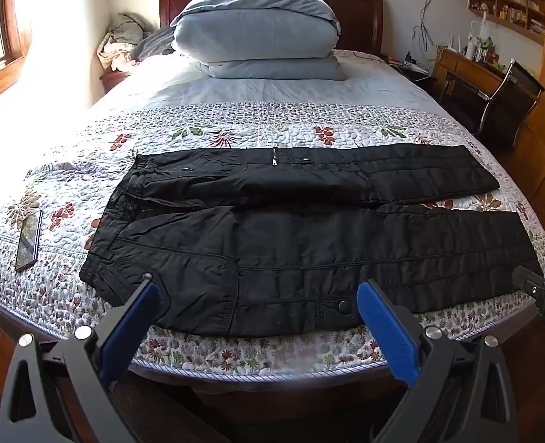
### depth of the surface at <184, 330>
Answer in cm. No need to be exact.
27 cm.

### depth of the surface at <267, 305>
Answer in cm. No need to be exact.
30 cm.

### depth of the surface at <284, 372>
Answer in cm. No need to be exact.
27 cm.

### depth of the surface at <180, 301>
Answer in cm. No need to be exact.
29 cm.

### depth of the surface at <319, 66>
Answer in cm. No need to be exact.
90 cm.

